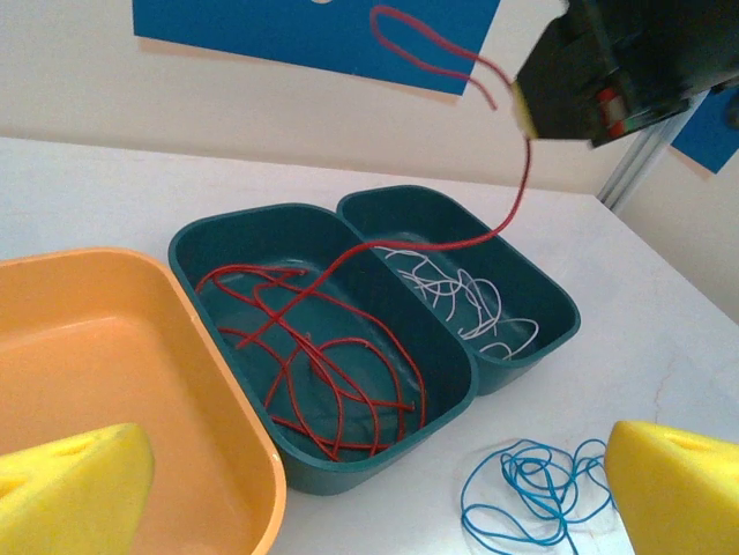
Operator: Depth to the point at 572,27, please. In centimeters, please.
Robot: Depth: 20.0 centimeters.
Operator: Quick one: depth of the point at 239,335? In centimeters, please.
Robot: Estimated at 37.4 centimeters.
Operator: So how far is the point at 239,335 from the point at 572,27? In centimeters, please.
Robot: Somewhere around 30.8 centimeters.
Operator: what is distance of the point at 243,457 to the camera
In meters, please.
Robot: It's 0.267 meters away.
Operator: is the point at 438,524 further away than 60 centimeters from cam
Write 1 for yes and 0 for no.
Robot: 0
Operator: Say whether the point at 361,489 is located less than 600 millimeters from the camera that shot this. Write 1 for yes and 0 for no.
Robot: 1
